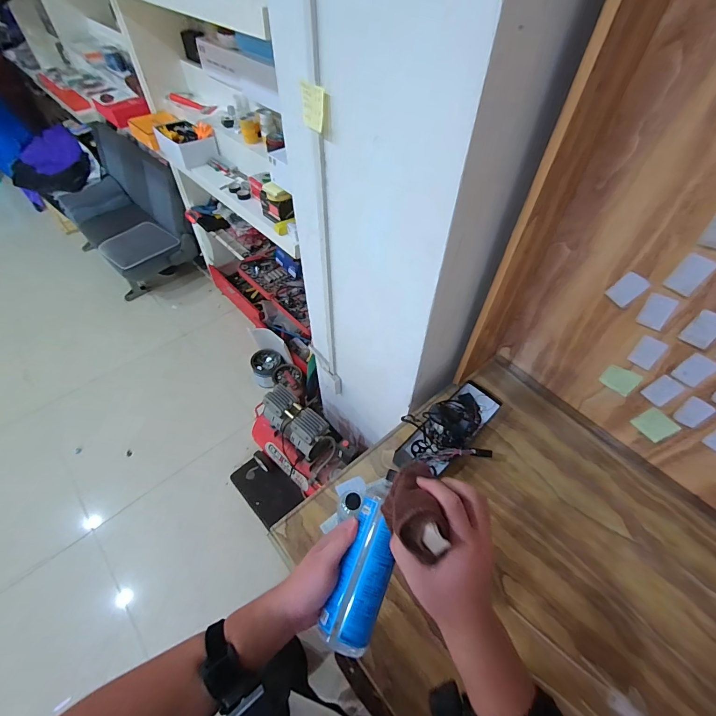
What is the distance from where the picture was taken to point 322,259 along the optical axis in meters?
0.988

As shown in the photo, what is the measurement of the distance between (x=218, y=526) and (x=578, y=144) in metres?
1.842

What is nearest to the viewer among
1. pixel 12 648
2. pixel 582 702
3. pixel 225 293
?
pixel 582 702

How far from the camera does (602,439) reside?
41.27 inches

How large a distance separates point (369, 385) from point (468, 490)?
846 mm

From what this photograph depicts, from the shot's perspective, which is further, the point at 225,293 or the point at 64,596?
the point at 225,293

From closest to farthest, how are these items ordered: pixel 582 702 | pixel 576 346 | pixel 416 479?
1. pixel 416 479
2. pixel 582 702
3. pixel 576 346

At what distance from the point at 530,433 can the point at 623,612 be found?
445 millimetres

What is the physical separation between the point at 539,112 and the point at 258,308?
186.8 centimetres

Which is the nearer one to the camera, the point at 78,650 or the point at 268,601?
the point at 268,601

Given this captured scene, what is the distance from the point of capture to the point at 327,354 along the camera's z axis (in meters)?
1.339

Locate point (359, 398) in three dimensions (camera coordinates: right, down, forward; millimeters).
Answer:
(6, 149, 1331)

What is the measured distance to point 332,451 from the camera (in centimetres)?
140.5

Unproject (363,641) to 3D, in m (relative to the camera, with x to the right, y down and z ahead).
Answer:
(0.007, 0.321, 0.407)

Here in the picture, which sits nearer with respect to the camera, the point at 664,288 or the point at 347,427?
the point at 664,288

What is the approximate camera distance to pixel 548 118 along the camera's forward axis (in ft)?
2.062

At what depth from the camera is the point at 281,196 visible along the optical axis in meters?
1.133

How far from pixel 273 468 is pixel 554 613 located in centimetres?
119.6

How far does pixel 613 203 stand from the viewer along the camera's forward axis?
2.492ft

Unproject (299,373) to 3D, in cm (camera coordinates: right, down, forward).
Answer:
(-31.2, 8.4, 193.2)

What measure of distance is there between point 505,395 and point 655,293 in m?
0.518

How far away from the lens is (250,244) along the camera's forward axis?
2020mm

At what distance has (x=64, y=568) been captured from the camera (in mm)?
1520
